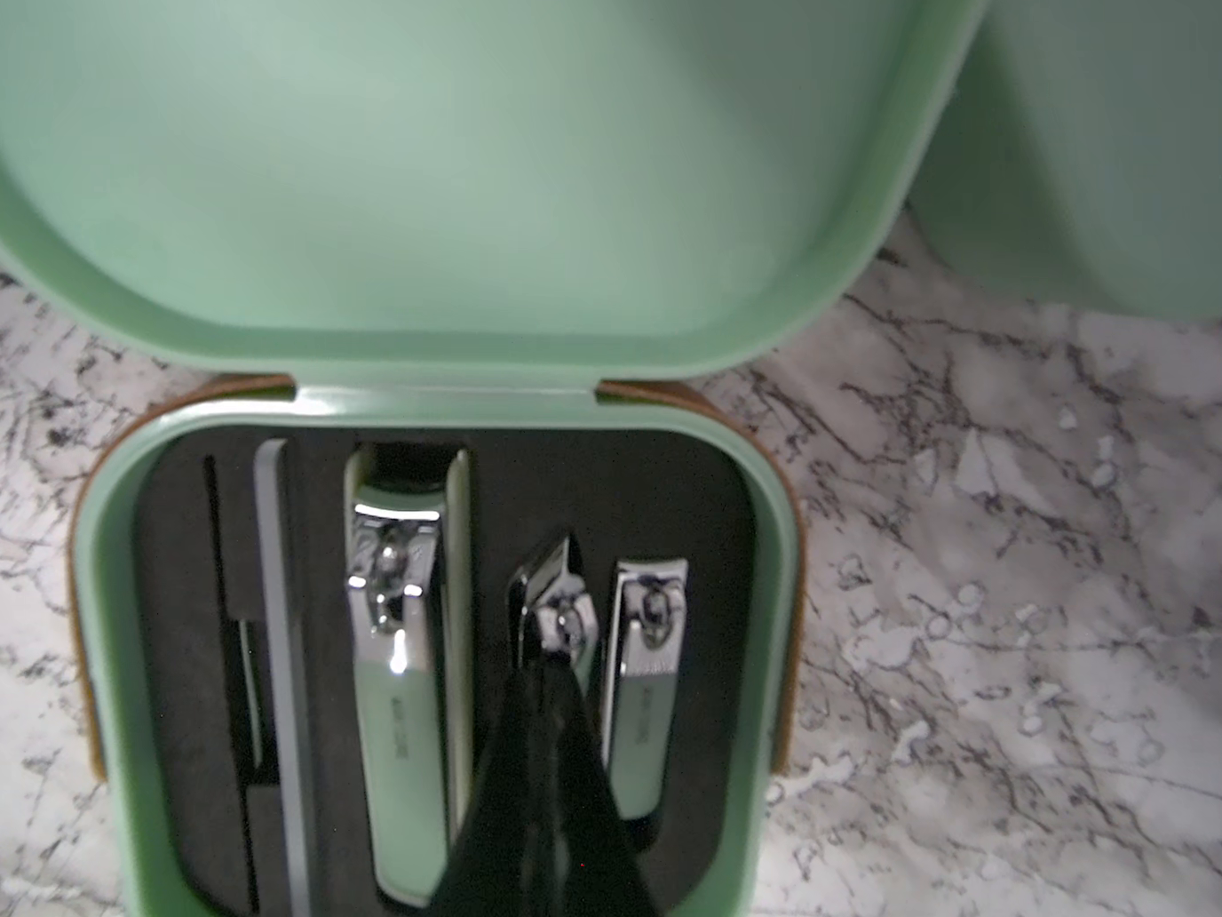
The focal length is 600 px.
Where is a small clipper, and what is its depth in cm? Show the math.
Position in the image: (645, 641)
Edge pixels: (602, 683), (675, 692)
Apparent size = sqrt((675 - 602)^2 + (692 - 683)^2) = 74 px
Actual size ≈ 1.3 cm
Depth = focal length * actual size / apparent size = 600 * 1.3 / 74 = 10.5 cm
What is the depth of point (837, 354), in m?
0.107
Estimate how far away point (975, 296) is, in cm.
10.6
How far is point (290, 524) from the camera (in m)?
0.091
